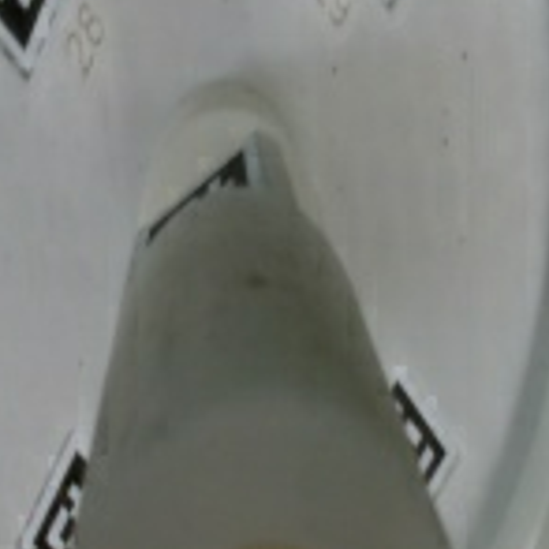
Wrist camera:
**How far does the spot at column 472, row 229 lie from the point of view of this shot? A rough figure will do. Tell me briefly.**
The estimated depth of the spot at column 472, row 229 from the camera is 0.16 m.

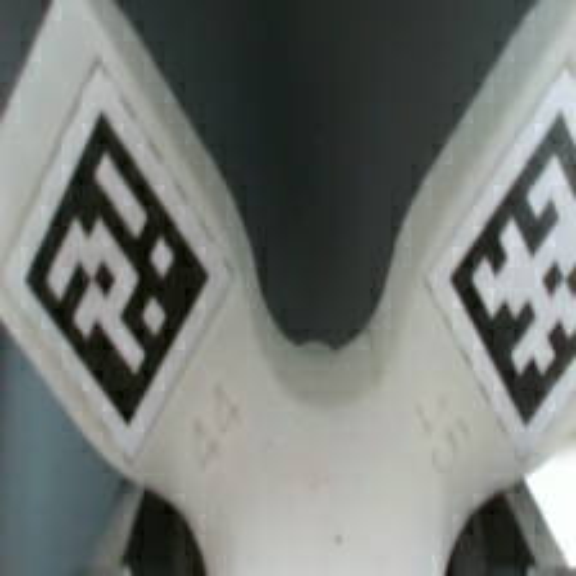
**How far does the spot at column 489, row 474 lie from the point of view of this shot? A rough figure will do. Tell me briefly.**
The estimated depth of the spot at column 489, row 474 from the camera is 0.07 m.

